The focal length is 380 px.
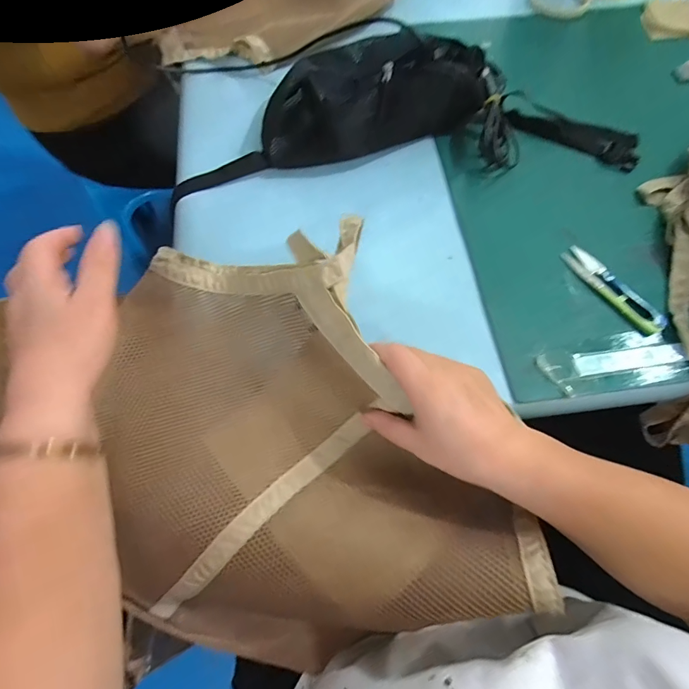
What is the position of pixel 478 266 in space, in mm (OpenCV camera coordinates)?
(149, -87, 421)

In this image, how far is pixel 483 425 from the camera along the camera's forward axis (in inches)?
10.16

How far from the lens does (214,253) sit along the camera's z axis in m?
0.475

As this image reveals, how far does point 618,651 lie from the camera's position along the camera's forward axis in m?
0.205

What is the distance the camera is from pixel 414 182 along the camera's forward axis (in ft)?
1.516

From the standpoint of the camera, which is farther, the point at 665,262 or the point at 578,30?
the point at 578,30

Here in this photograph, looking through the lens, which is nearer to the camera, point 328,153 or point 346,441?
point 346,441

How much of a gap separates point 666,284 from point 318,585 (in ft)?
1.482

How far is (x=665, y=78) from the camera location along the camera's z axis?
504 millimetres

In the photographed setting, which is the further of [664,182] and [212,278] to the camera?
[664,182]

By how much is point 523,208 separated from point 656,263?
0.151 meters

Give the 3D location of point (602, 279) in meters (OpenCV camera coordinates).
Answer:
(0.278, -0.071, 0.408)

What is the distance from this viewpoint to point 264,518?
297 millimetres

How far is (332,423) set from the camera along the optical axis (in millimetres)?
345

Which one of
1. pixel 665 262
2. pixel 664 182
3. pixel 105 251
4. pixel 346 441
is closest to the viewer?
pixel 105 251

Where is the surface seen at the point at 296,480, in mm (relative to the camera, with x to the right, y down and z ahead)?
(-40, 115, 318)

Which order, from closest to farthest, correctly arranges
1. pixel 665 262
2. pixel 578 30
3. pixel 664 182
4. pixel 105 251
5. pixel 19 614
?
pixel 19 614, pixel 105 251, pixel 665 262, pixel 664 182, pixel 578 30

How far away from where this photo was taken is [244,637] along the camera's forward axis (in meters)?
0.393

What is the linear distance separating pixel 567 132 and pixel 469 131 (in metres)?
0.129

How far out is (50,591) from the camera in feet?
0.666

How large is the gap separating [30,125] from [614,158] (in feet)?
3.085

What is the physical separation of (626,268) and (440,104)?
0.285m

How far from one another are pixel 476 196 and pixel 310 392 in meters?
0.310
